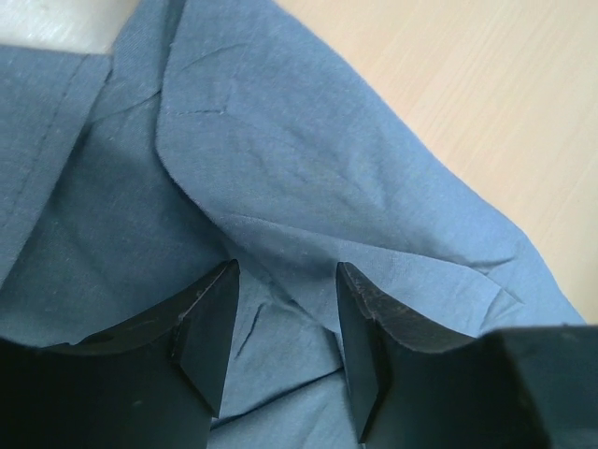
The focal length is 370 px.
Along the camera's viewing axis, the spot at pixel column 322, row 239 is 171 millimeters out.
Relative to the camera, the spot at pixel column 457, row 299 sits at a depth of 244 millimeters.
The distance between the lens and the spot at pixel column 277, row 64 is 139 millimeters.
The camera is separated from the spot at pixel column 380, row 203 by 189 millimeters.
